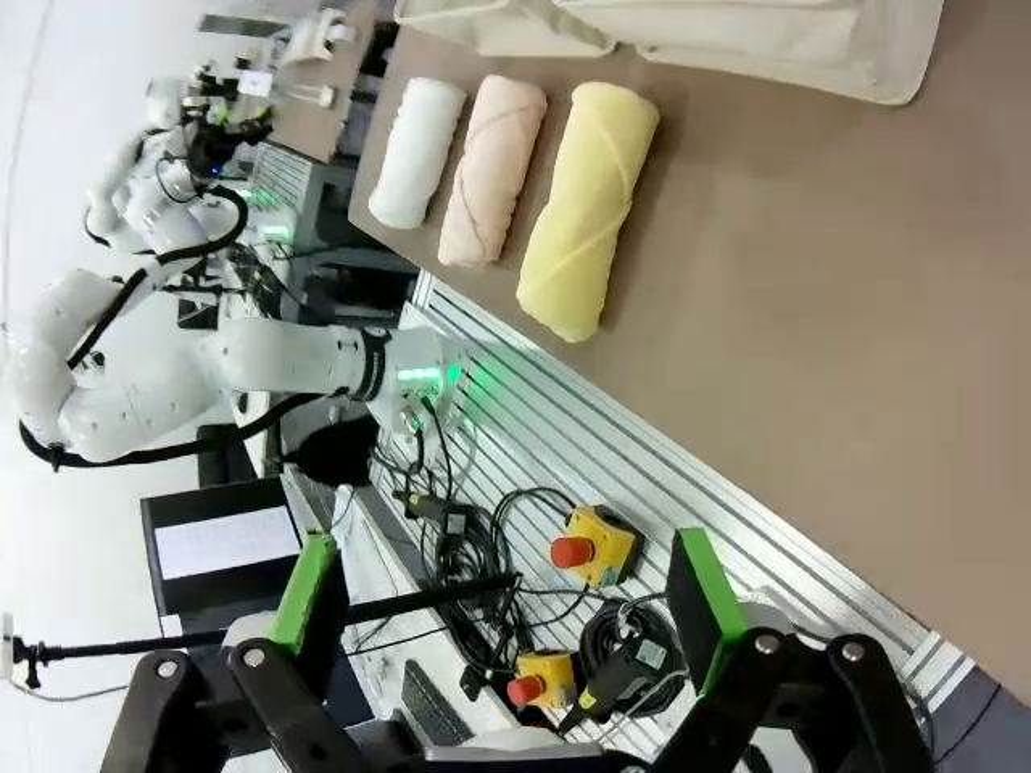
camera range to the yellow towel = 46.4 cm
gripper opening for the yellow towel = 6.8 cm
